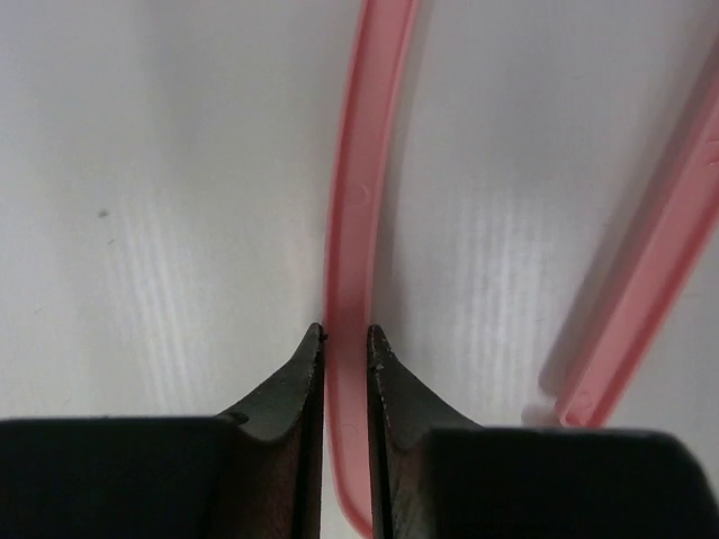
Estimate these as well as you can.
Which is nearer to us in this shot, the spot at pixel [418, 173] or the spot at pixel [452, 452]?
the spot at pixel [452, 452]
What's the as-the-crow-flies distance from the spot at pixel [452, 452] to the spot at pixel [418, 173], in inches? Round it.
about 4 inches
How far into the scene is the spot at pixel [313, 70], counting from the camera, in inches? Round it.
about 5 inches
How far is the spot at pixel [644, 60] from me, looking through this camera, in inches? Round it.
about 5 inches
How far back from the lens is the spot at pixel [145, 100], in inches? Round it.
about 5 inches
Looking at this photo, what's the depth of the spot at pixel [66, 45], in inches? Round it.
about 5 inches
